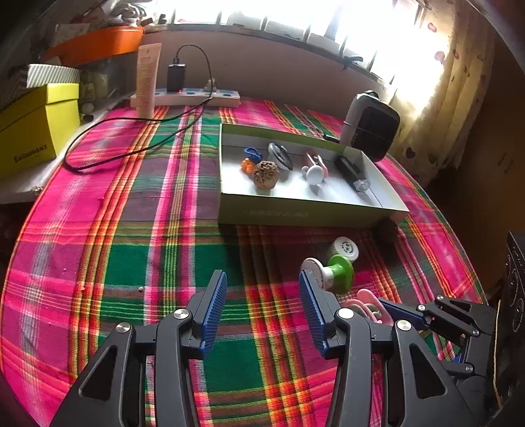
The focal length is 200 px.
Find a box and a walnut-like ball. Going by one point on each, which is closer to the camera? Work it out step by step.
Box: at (330, 203), depth ≈ 18.0 cm
Walnut-like ball: at (265, 175), depth ≈ 20.7 cm
Comparison: 18.0 < 20.7
Closer: box
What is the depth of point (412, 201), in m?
0.327
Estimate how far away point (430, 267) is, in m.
0.214
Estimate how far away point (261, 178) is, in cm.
20.9
